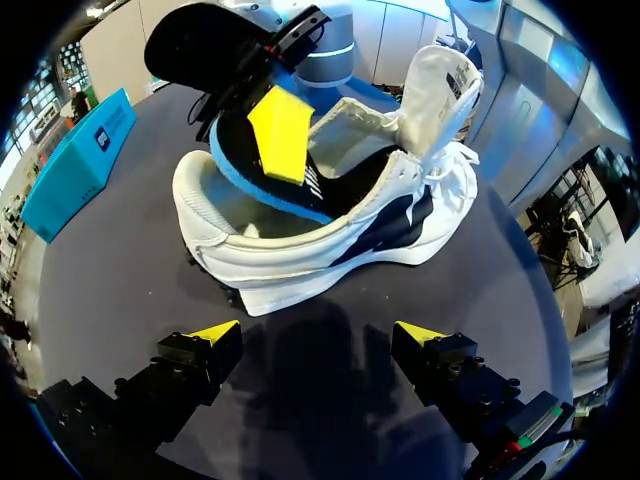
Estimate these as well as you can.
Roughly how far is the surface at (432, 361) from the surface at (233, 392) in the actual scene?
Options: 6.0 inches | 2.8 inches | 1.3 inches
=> 6.0 inches
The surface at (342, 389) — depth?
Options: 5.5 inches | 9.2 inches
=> 5.5 inches
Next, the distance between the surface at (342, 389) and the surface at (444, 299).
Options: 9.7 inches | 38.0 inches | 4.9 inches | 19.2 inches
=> 4.9 inches
